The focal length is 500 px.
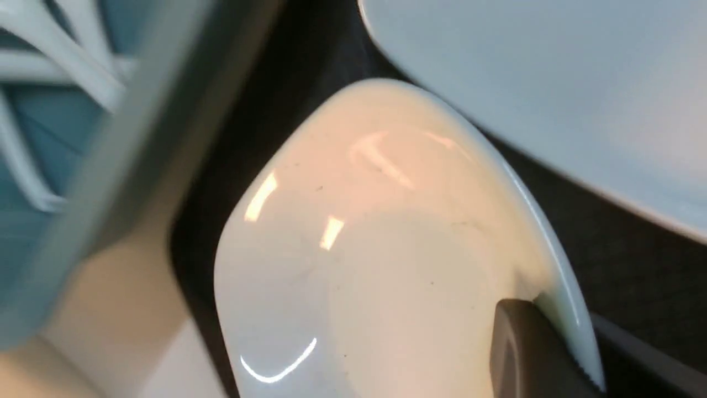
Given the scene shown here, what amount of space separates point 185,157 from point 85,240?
0.079m

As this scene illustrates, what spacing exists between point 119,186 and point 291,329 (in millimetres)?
76

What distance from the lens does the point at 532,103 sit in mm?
221

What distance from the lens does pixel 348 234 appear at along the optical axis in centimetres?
16.1

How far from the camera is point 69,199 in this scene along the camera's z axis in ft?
0.564

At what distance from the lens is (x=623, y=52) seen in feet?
0.702

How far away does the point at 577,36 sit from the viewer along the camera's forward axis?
0.217 meters

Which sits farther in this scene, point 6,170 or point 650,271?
point 6,170

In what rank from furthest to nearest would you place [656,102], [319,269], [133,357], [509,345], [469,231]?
[133,357] > [656,102] > [319,269] > [469,231] > [509,345]

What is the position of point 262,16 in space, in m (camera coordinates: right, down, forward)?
(-0.043, -0.086, 0.228)

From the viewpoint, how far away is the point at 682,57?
0.210 m

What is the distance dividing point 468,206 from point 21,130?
252 millimetres

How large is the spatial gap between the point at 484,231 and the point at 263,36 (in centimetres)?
15.5

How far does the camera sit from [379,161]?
0.150m

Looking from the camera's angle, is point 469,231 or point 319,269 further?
point 319,269

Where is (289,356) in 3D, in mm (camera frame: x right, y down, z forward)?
(-23, 51, 169)

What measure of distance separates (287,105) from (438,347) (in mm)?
141

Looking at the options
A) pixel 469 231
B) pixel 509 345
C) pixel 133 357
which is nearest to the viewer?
pixel 509 345

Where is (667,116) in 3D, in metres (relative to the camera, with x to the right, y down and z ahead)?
(0.133, -0.038, 0.213)

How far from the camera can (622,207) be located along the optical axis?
220 mm

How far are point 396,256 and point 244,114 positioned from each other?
127mm

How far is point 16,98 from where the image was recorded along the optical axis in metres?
0.268

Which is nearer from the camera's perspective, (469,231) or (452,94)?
(469,231)
